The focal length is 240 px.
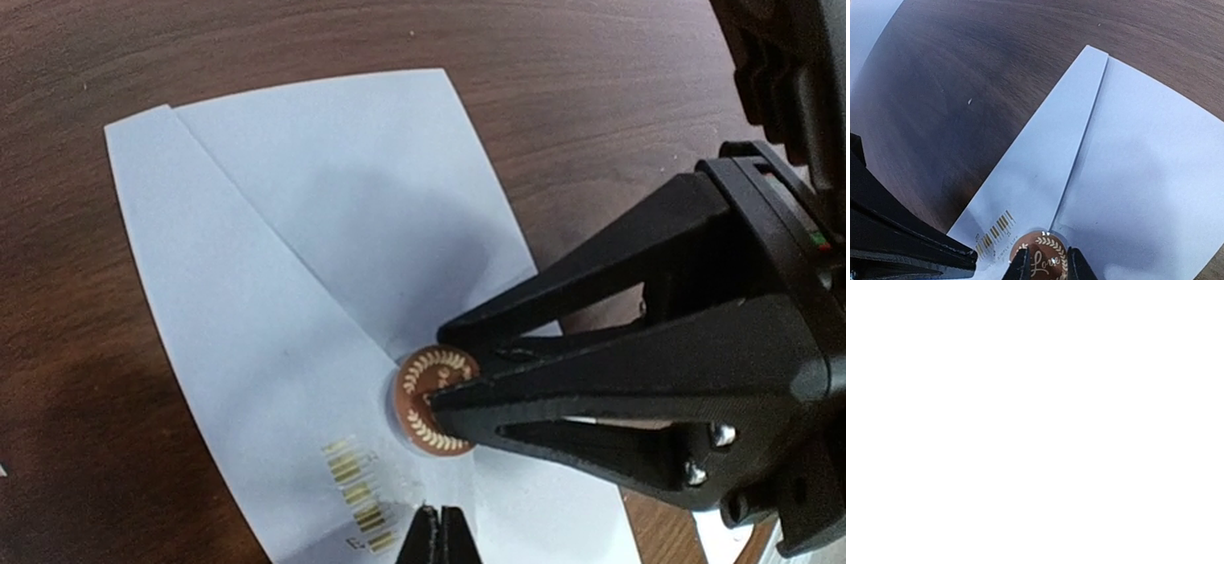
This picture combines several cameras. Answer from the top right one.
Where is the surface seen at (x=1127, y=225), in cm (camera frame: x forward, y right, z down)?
(8.9, 3.7, 3.6)

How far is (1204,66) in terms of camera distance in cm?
8.9

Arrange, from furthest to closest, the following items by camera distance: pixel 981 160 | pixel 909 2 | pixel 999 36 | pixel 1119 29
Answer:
pixel 909 2, pixel 999 36, pixel 981 160, pixel 1119 29

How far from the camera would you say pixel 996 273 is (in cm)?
10.8

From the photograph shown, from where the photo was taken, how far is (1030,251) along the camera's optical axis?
9.8 centimetres

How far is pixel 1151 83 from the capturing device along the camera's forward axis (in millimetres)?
100

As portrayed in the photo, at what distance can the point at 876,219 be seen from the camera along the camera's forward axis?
0.074 m

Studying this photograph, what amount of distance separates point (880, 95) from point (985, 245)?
0.798ft

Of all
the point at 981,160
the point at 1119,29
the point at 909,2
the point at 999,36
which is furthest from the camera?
the point at 909,2

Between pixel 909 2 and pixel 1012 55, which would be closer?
pixel 1012 55

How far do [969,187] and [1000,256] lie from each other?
47 millimetres

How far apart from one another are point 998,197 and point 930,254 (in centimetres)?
5.1

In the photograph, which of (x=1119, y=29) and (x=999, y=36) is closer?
(x=1119, y=29)

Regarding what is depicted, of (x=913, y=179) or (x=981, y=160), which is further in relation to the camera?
(x=913, y=179)

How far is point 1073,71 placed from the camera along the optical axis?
122 millimetres

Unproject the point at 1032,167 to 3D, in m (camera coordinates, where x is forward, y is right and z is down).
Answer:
(0.117, -0.002, 0.014)

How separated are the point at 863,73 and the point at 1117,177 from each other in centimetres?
43.4

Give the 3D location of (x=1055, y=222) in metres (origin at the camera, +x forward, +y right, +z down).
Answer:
(0.104, 0.008, 0.038)

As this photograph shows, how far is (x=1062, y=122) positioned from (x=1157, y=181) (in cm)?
5.3

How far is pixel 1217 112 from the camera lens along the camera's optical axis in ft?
0.269

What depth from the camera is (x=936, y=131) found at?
0.167m

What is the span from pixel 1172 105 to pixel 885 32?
44.8 cm

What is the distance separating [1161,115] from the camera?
94mm
